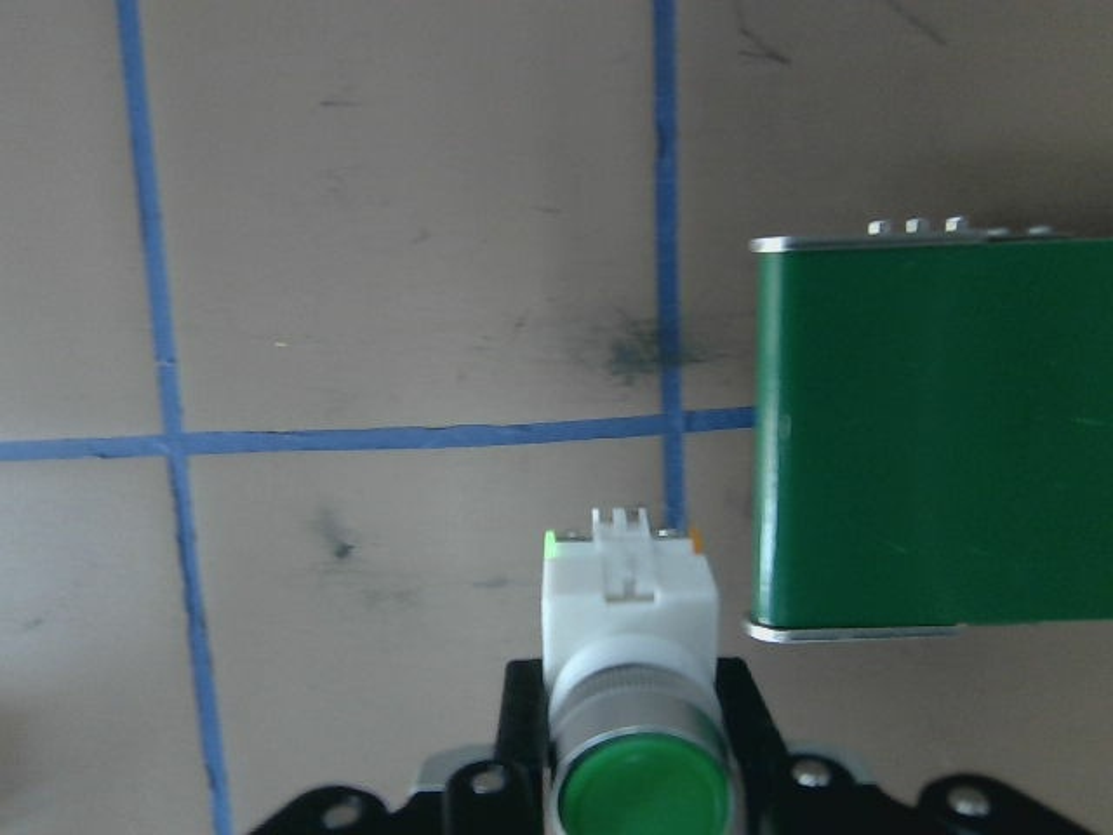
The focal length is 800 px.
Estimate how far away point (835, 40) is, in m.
0.35
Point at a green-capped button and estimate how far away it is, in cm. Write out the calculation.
Pixel: (647, 783)
Edge pixels: (566, 784), (727, 784)
Span in pixels = 727 - 566 = 161 px
Real span ≈ 2.5 cm
Depth = focal length × real span / span in pixels = 800 × 2.5 / 161 = 12.4 cm
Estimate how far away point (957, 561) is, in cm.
31.7
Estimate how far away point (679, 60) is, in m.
0.36
